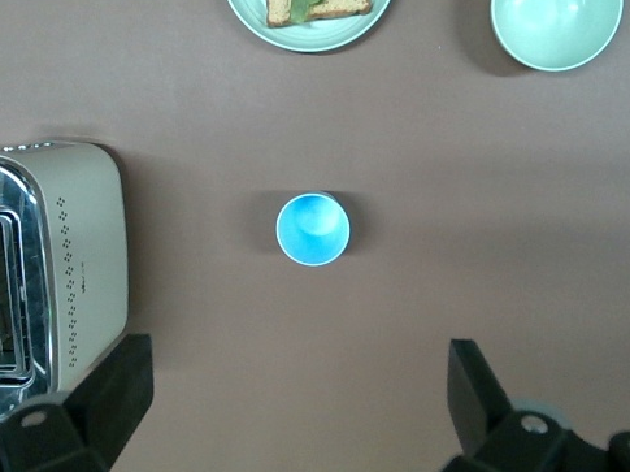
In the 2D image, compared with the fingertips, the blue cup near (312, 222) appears higher.
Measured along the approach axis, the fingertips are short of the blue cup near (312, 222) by 43 centimeters.
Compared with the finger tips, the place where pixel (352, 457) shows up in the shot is lower.
